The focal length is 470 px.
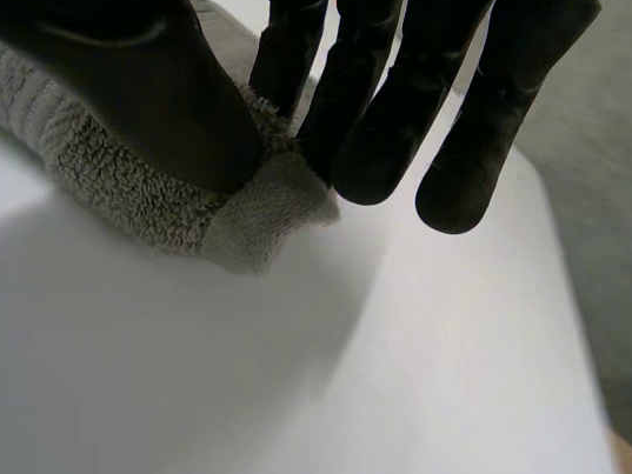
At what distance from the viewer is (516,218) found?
0.433m

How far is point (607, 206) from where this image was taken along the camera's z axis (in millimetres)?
624

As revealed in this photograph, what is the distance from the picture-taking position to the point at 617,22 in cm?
53.1

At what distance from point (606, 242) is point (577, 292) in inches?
3.49

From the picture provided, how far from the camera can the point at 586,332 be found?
2.352ft

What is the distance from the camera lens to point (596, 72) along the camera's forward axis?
1.834 feet

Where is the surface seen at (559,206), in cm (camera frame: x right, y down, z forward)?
(33.7, -4.3, 64.5)

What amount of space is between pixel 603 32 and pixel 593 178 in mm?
180

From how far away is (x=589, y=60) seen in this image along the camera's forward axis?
0.557 meters

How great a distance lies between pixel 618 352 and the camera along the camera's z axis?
71.5 cm

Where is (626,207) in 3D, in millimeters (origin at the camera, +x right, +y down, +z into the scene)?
(411, -39, 617)

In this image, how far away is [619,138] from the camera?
1.914 ft

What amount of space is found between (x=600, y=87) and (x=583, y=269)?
257mm

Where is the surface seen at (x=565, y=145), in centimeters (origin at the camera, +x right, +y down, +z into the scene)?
(32.5, -12.0, 60.6)

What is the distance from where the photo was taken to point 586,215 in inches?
25.13
